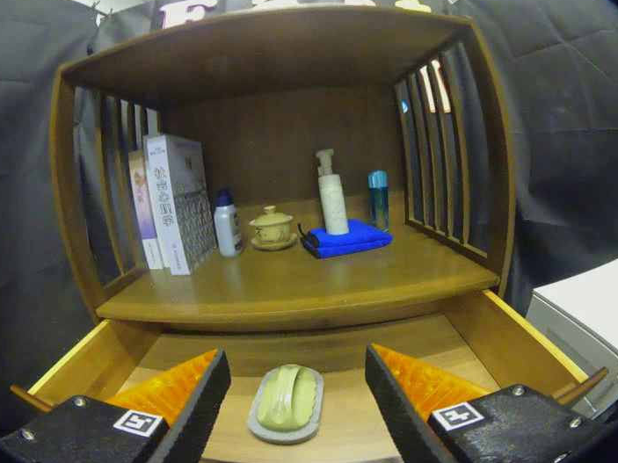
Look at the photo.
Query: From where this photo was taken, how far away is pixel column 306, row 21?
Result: 0.254 meters
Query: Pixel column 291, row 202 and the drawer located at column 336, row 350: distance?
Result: 0.367 meters
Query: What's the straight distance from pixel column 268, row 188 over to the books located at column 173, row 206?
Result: 0.248 meters
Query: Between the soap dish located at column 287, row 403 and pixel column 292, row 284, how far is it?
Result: 0.180 meters
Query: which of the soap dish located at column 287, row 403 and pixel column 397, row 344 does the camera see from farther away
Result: pixel column 397, row 344
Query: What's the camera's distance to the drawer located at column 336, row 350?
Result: 0.380 meters
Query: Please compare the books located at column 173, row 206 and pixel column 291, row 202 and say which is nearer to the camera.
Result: the books located at column 173, row 206
